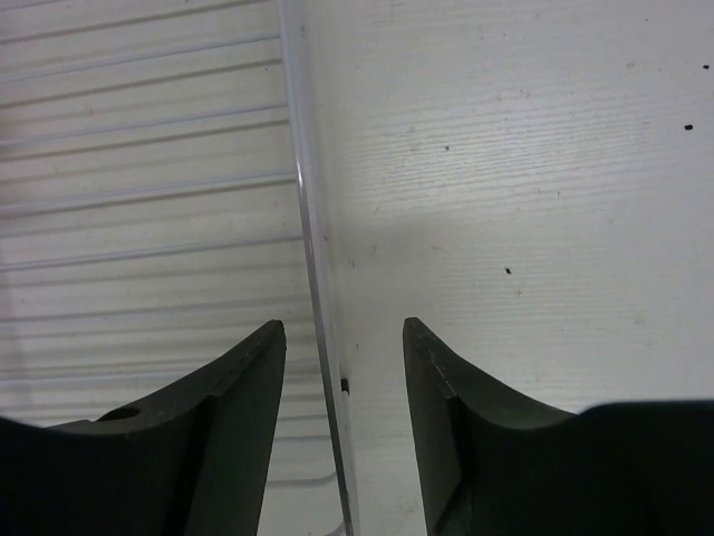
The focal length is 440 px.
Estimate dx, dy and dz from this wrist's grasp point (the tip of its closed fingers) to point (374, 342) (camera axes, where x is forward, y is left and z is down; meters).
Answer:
(0.083, -0.013, 0.018)

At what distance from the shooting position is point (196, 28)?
219mm

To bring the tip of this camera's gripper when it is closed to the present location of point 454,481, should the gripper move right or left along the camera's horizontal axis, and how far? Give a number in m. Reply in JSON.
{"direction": "right", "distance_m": 0.020}

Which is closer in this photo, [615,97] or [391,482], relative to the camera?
[615,97]

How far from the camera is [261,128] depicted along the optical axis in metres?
0.223

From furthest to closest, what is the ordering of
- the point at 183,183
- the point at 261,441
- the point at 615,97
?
the point at 183,183 > the point at 615,97 > the point at 261,441

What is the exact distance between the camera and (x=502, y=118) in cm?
21.1

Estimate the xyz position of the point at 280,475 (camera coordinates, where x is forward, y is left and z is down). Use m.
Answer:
(0.248, 0.045, 0.115)

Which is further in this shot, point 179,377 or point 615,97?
point 179,377

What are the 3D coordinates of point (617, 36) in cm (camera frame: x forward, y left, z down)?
(20.2, -11.9, -10.9)

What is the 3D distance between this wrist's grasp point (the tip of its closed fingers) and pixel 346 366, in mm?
92

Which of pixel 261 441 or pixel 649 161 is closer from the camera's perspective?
pixel 261 441

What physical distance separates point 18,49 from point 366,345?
0.240m

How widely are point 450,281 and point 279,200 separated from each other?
9.7 centimetres

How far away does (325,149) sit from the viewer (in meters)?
0.221

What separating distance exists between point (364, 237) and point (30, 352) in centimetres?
20.6

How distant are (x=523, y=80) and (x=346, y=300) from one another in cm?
13.8

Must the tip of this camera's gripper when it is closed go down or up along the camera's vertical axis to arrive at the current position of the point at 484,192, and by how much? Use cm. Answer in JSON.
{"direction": "up", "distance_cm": 5.8}

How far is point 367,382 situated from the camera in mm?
236

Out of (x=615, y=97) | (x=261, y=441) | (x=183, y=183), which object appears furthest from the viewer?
(x=183, y=183)

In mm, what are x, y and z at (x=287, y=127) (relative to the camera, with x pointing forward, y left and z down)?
(222, 36, -72)

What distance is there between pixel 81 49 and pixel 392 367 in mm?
232

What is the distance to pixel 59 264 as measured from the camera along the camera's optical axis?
9.56 inches

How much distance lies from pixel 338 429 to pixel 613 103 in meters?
0.214

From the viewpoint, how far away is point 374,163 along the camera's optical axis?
22.0 centimetres

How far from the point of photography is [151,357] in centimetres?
24.6

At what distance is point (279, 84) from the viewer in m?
0.219
